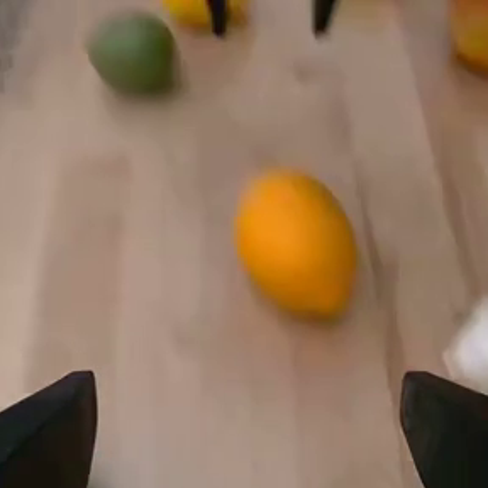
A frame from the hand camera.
gripper opening for the lemon @ x=292, y=226: 5.7 cm
the lemon @ x=292, y=226 z-depth: 25.8 cm
